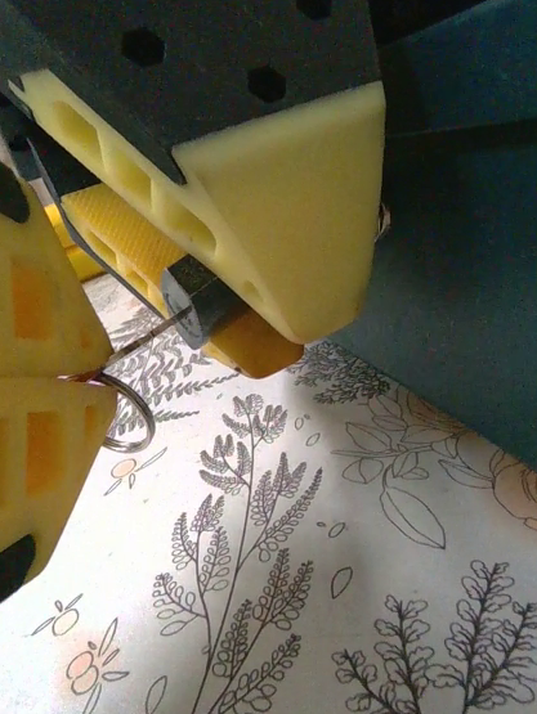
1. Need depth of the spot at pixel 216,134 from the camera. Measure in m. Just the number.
0.069
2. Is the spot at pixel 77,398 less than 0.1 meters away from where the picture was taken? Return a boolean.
True
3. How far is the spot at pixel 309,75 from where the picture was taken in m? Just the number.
0.074
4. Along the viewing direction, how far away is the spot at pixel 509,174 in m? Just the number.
0.080
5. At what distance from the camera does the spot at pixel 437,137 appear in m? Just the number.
0.089
